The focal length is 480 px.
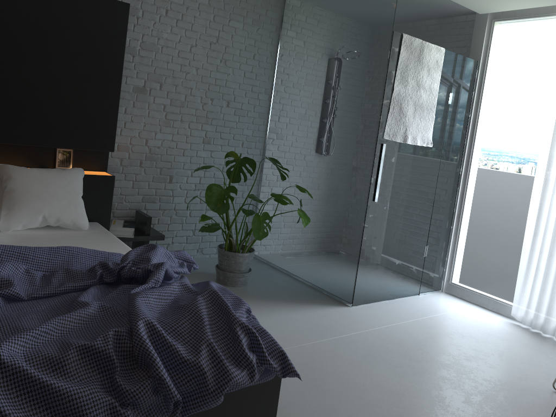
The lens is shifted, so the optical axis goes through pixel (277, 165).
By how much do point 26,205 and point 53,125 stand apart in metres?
0.66

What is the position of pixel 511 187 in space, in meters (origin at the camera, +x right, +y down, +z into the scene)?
(1.96, 0.18, 4.02)

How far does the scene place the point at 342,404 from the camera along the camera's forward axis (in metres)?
2.32

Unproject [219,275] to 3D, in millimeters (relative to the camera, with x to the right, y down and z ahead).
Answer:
(-466, 869, 3794)

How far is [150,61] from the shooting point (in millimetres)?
3890

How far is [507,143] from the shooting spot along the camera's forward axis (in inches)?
160

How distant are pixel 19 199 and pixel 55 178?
10.0 inches

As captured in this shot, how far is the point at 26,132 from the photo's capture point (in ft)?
10.7

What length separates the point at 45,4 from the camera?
10.5 feet

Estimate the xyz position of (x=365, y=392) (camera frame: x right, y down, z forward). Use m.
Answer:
(0.45, 1.16, 2.45)

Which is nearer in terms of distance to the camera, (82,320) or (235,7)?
(82,320)

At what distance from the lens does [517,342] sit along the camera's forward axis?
3.40 m

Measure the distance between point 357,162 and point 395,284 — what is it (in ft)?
3.60

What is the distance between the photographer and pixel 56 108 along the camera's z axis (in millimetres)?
3345

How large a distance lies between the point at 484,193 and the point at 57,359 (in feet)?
12.3

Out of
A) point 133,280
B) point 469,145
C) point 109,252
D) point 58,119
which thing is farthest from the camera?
point 469,145

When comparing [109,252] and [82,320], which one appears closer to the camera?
[82,320]

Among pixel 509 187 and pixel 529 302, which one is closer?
pixel 529 302

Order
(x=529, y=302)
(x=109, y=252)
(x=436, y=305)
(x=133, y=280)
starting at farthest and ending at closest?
1. (x=436, y=305)
2. (x=529, y=302)
3. (x=109, y=252)
4. (x=133, y=280)

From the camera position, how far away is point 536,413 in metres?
2.47

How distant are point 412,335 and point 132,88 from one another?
2.80 meters

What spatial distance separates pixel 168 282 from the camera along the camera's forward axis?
85.0 inches

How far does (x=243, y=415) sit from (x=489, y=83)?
3556mm
